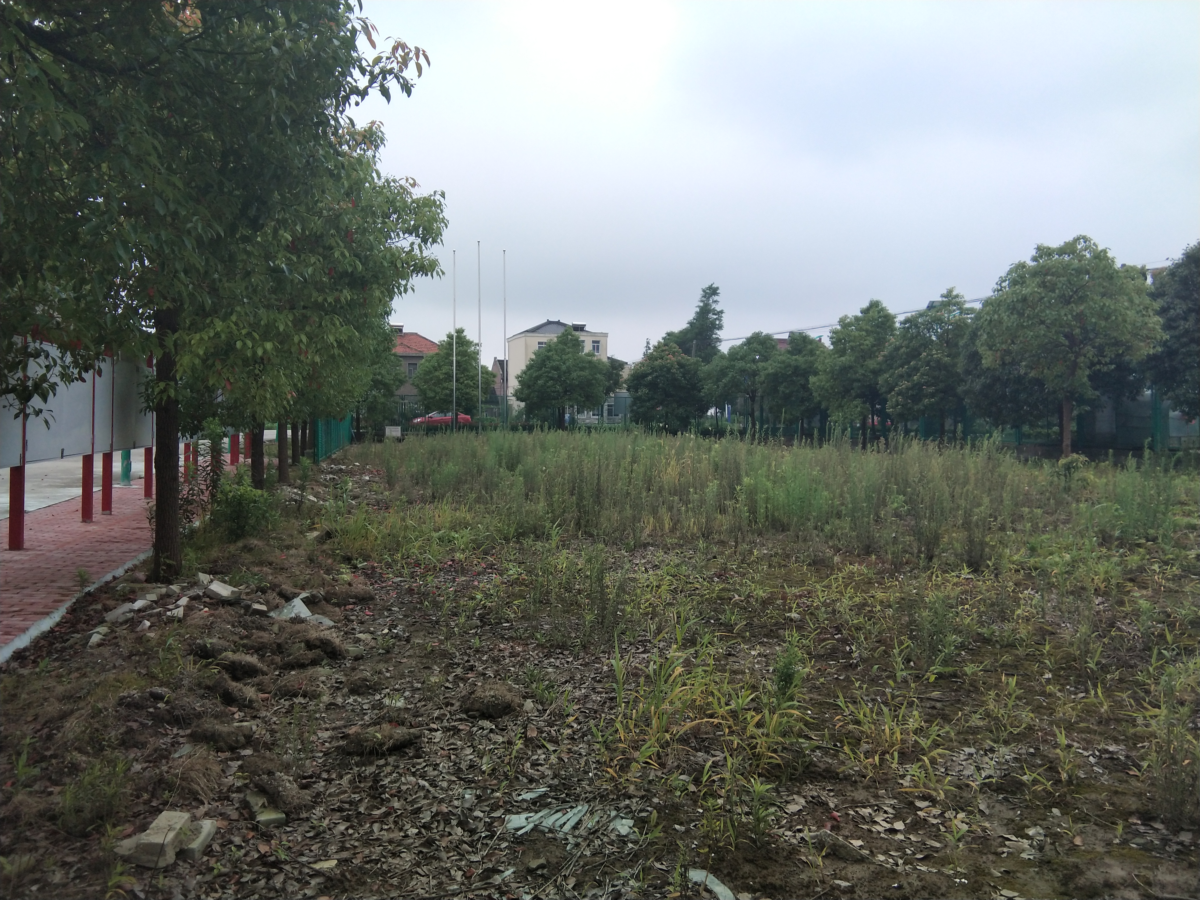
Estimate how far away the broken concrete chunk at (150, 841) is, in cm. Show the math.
Edges: (125, 860), (189, 814)
Physical size: about 27.3 cm
Size in pixels = sqrt((189 - 125)^2 + (860 - 814)^2) = 79 px
Focal length: about 1070 px
Distance from the camera = focal length * physical size / size in pixels = 1070 * 27.3 / 79 = 369.8 cm
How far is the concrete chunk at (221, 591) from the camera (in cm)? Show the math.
Edges: (206, 586), (240, 598)
Physical size: about 25.6 cm
Size in pixels = sqrt((240 - 206)^2 + (598 - 586)^2) = 36 px
Distance from the camera = focal length * physical size / size in pixels = 1070 * 25.6 / 36 = 760.9 cm
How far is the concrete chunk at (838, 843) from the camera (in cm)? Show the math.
Edges: (806, 833), (870, 859)
Physical size: about 23.6 cm
Size in pixels = sqrt((870 - 806)^2 + (859 - 833)^2) = 69 px
Distance from the camera = focal length * physical size / size in pixels = 1070 * 23.6 / 69 = 366.0 cm
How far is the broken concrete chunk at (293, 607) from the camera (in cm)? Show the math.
Edges: (271, 617), (302, 600)
Physical size: about 23.1 cm
Size in pixels = sqrt((302 - 271)^2 + (617 - 600)^2) = 35 px
Distance from the camera = focal length * physical size / size in pixels = 1070 * 23.1 / 35 = 706.2 cm
